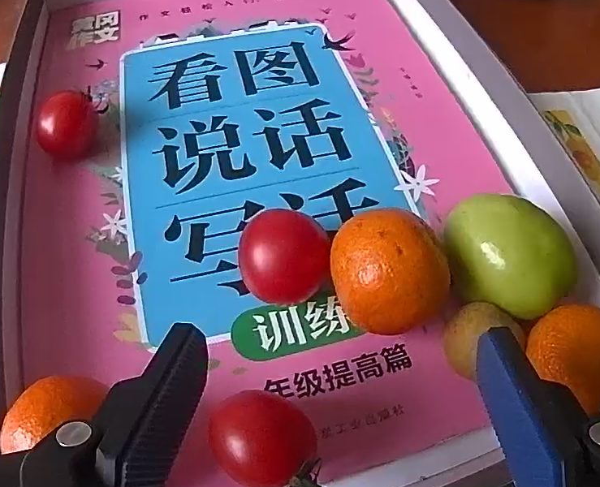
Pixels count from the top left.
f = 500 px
measured depth of the point at column 176, row 415 (cm): 9.3
greater camera distance (the point at column 265, row 395, the point at column 79, row 1): point at column 79, row 1
the point at column 340, row 31 z distance from camera (cm): 26.1
farther item, the point at column 442, row 77 vs the point at column 125, row 327: point at column 442, row 77
the point at column 352, row 89 distance from lens (cm): 23.7
distance from the point at column 340, row 31 to the point at column 265, row 395 (cm): 20.5
line length the point at column 125, row 327 to the point at column 176, row 415 (cm): 8.5
